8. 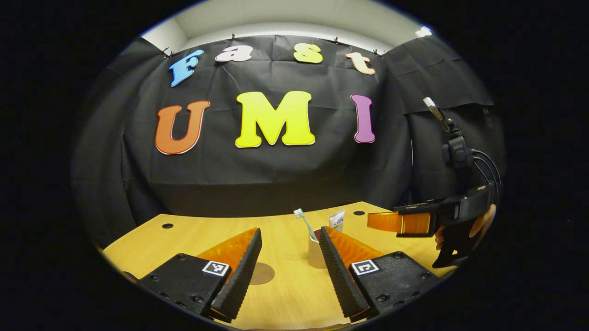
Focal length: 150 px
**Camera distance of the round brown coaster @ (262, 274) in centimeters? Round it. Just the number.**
24

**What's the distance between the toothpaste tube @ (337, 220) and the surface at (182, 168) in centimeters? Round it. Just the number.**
62

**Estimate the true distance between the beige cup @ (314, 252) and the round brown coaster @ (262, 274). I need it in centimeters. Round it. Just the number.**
13

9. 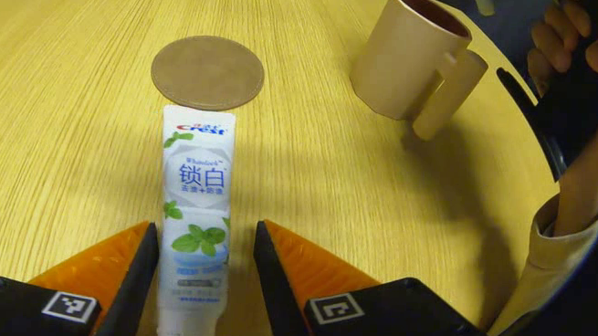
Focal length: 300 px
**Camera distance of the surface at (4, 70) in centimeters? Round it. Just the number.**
14

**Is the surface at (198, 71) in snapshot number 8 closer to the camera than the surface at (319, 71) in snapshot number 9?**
No.

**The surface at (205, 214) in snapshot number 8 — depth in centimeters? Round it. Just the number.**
54

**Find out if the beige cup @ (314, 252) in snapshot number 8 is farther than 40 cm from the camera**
No.

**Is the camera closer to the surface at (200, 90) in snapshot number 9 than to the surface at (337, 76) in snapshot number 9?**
Yes.

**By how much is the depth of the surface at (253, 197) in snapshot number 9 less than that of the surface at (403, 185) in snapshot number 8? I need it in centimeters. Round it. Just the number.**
55

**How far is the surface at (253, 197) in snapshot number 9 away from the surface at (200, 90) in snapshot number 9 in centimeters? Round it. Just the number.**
10

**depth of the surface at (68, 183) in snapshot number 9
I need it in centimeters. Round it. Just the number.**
14

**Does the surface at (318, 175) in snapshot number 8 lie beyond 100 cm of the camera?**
No.

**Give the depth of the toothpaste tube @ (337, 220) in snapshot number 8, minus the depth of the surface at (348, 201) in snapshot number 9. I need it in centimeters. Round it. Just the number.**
7

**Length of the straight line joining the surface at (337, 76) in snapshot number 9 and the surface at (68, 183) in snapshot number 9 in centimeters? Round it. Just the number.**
24

